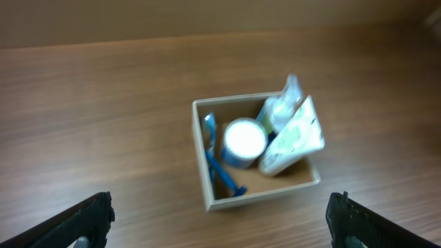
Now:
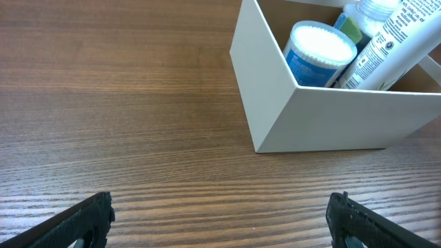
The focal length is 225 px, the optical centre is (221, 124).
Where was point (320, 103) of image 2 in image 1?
[228, 202]
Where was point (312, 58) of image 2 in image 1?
[236, 155]
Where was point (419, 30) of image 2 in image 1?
[285, 155]
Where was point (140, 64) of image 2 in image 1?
[132, 150]
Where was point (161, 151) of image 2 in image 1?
[150, 218]
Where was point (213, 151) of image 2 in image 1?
[180, 214]
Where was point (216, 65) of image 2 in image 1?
[183, 142]
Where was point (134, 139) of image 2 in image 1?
[134, 212]
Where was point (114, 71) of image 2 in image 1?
[115, 160]
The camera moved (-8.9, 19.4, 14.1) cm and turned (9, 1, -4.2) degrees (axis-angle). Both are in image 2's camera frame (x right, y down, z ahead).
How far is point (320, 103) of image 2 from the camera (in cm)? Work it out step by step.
Match in image 1: (228, 202)
Lens distortion: small
With the camera's turn undone = (228, 202) rotated by (-9, -1, 4.2) degrees = (217, 244)
Shift in y = 244 - 103 = 141 px
Pixels from centre = 244 - 124 = 120 px
Depth = (focal length * move down - pixels from centre * move ahead) / shift = (225 * 19.4 - 120 * 14.1) / 141 = (4365 - 1692) / 141 = 2673 / 141 = 19.0 cm
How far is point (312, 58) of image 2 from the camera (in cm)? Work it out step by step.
Match in image 1: (236, 155)
Lens distortion: small
With the camera's turn undone = (236, 155) rotated by (-9, -1, 4.2) degrees = (229, 193)
Shift in y = 193 - 58 = 135 px
Pixels from centre = 193 - 124 = 69 px
Depth = (focal length * move down - pixels from centre * move ahead) / shift = (225 * 19.4 - 69 * 14.1) / 135 = (4365 - 972.9) / 135 = 3392.1 / 135 = 25.1 cm
